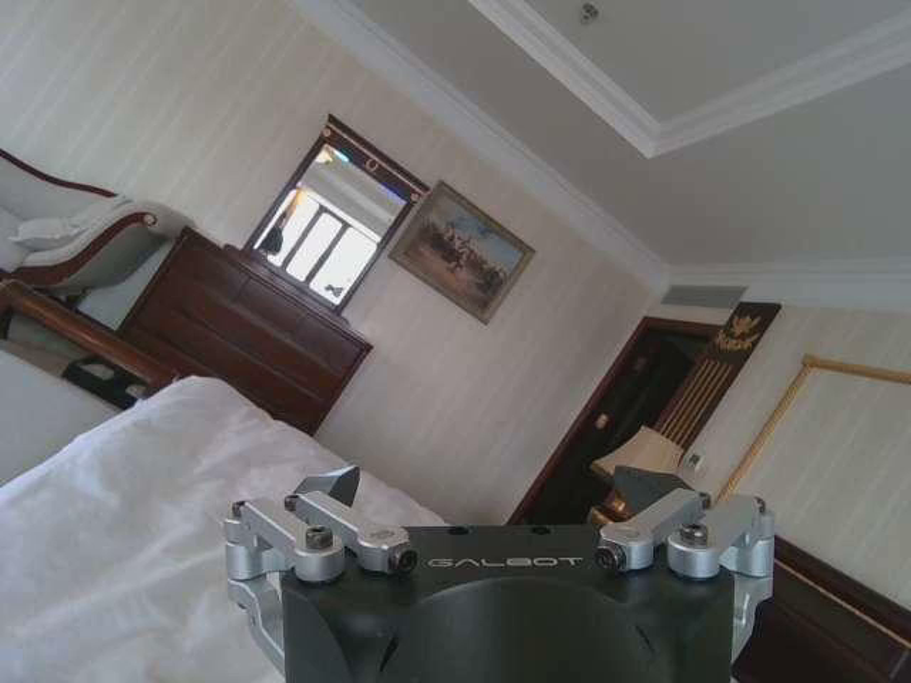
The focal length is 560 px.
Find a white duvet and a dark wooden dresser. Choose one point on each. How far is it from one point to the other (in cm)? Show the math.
White duvet: at (111, 561), depth ≈ 66.8 cm
Dark wooden dresser: at (214, 313), depth ≈ 292.6 cm
Gap across the image ≈ 95.7 cm
Depth gap = 292.6 − 66.8 = 225.8 cm
Straight-line distance = √(gap across the image² + depth gap²) = √(95.7² + 225.8²) = 245.2 cm
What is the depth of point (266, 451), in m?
1.33
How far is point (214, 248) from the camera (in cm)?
288.6
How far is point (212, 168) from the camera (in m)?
3.25
